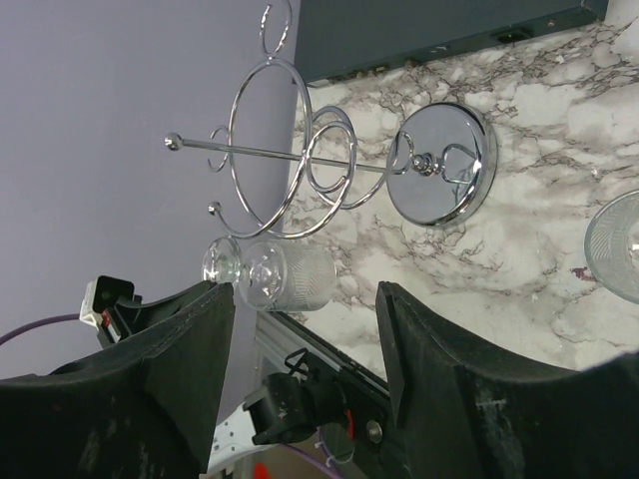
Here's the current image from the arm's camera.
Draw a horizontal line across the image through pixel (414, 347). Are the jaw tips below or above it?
above
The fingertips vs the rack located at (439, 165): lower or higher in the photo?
lower
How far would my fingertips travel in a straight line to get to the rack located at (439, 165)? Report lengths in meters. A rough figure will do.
0.34
